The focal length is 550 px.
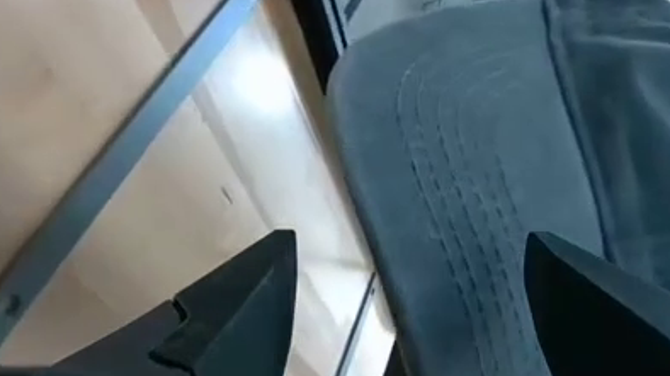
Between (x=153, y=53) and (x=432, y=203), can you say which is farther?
(x=153, y=53)

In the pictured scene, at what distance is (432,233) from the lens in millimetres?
118

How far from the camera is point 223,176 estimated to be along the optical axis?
11.57 inches

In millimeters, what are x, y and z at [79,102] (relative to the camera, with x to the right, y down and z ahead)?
(-93, -31, 203)

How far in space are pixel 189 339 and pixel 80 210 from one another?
167 mm

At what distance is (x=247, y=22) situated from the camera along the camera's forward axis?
29.0cm

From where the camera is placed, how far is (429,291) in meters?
0.12

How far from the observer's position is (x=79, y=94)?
0.664ft

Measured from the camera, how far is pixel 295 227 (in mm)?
378

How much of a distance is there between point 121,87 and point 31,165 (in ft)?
0.16

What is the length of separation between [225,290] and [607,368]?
0.05 metres

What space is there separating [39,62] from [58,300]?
0.09 meters

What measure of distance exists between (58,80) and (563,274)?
0.588 feet

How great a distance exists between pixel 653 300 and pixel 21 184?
188 mm

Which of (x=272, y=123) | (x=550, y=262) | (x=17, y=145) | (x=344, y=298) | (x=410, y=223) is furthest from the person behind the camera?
(x=344, y=298)

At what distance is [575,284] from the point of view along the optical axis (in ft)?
0.26

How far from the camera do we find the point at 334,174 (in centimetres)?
42.4

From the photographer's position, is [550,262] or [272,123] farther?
[272,123]

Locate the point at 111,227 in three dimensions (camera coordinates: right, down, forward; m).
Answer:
(-0.090, 0.016, 0.228)

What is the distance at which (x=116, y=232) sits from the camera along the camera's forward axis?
0.23 meters

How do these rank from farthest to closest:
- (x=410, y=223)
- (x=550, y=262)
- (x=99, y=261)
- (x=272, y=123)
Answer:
(x=272, y=123) > (x=99, y=261) > (x=410, y=223) > (x=550, y=262)

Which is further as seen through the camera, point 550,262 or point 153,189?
point 153,189

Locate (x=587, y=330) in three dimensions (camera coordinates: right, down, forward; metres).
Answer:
(0.036, 0.020, 0.078)
